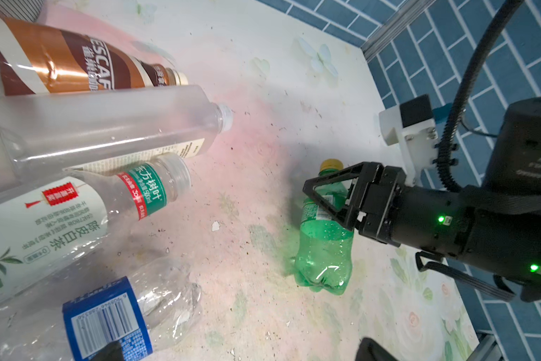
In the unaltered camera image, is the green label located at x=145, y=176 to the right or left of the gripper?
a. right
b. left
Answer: b
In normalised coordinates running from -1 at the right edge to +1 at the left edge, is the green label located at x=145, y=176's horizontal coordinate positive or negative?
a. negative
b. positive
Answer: b
